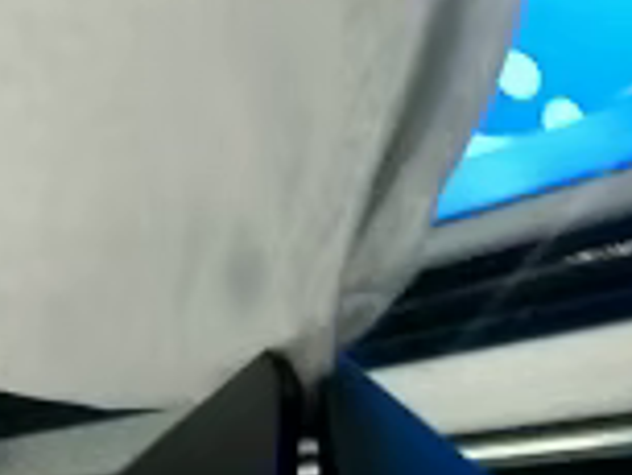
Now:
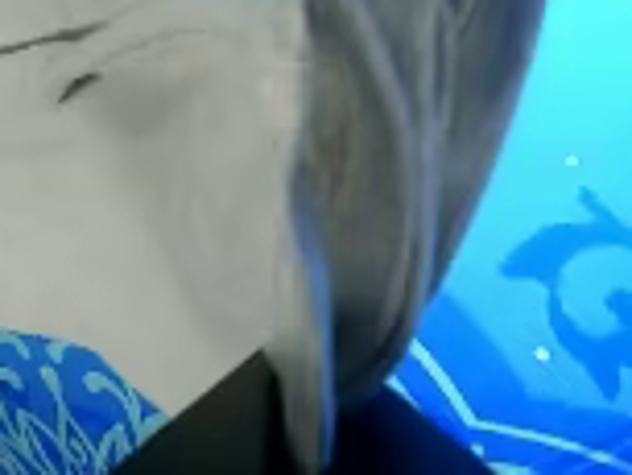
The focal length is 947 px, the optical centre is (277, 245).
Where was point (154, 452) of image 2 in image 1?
on the gripper
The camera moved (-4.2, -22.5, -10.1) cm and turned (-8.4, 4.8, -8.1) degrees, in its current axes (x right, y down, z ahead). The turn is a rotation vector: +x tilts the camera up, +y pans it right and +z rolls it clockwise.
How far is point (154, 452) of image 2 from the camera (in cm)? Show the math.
Match in image 1: it moves with the camera, so can't triangulate
Estimated depth ~ 11.9 cm
